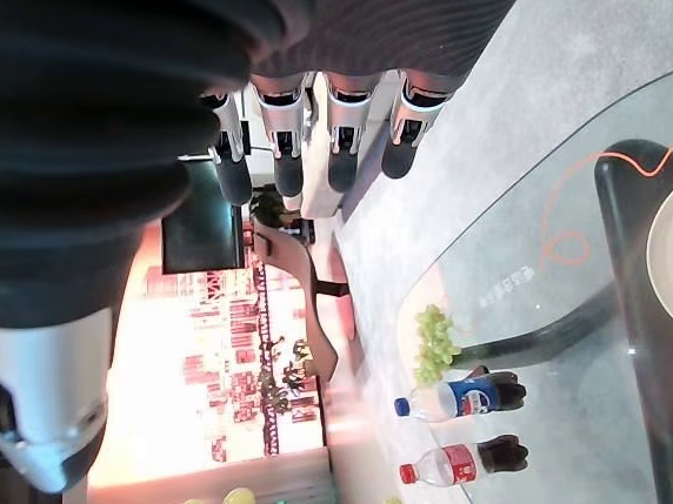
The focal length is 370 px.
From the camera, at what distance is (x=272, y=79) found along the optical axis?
0.103 m

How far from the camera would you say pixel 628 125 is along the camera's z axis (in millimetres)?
486

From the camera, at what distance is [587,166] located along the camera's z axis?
54.1 cm

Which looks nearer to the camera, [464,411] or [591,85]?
[464,411]

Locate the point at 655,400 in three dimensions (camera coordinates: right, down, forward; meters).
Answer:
(0.379, 0.177, 0.448)

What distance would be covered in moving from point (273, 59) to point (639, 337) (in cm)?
55.9

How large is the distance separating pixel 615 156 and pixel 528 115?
705 mm

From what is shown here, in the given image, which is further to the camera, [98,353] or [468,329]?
[468,329]

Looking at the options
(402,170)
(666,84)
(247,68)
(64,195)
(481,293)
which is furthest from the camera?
(481,293)

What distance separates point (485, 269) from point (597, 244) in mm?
241

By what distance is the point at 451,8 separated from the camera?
0.254ft

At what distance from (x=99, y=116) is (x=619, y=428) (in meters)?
0.653

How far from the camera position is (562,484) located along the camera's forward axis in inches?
22.99

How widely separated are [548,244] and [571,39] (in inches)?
26.92

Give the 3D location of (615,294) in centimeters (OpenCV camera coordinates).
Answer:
(36.1, 5.6, 49.7)

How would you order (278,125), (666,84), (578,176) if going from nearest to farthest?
(278,125) → (666,84) → (578,176)

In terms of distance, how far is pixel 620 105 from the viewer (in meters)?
0.497

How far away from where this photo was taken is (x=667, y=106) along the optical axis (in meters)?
0.442

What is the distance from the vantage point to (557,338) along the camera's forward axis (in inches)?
23.16

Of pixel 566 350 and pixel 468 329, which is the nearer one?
pixel 566 350

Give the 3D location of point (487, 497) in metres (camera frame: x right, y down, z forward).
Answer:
(0.313, 0.511, 0.759)

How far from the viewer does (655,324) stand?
44.7 cm
